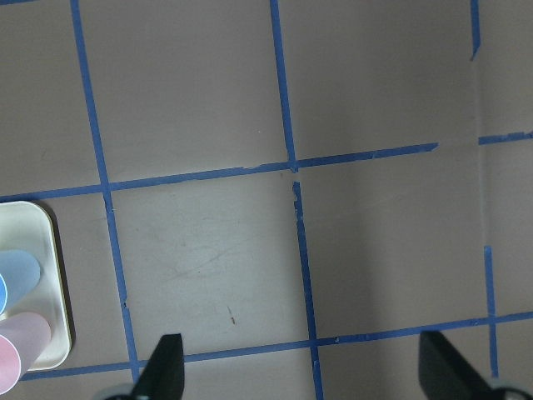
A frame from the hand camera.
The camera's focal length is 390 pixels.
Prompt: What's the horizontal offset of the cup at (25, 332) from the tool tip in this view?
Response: left: 12.1 inches

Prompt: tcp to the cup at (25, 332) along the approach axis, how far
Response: about 11.3 inches

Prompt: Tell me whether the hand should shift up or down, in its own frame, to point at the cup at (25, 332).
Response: down

